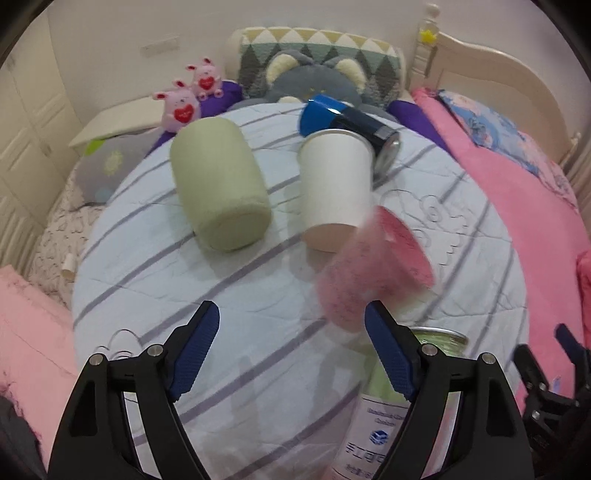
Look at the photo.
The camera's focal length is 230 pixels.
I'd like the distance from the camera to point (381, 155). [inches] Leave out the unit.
7.9
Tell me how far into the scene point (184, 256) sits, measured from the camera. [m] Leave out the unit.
0.181
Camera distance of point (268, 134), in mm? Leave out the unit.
274
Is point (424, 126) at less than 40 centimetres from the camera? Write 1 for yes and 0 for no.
0
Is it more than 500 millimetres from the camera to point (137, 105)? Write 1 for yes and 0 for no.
1
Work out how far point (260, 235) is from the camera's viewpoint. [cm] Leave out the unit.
18.1
